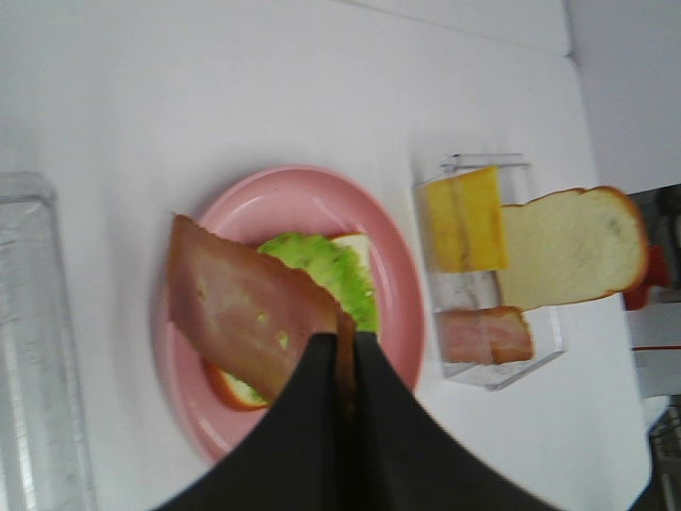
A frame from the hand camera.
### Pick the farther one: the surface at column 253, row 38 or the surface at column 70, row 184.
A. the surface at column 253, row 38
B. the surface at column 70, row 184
A.

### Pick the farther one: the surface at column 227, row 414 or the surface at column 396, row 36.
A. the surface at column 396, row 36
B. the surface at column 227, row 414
A.

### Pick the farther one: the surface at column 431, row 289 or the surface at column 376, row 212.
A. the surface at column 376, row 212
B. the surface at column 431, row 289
B.

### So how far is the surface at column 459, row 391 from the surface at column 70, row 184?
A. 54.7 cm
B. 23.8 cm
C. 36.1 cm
C.

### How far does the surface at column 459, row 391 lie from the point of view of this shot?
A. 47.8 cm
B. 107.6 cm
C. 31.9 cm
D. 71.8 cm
A.

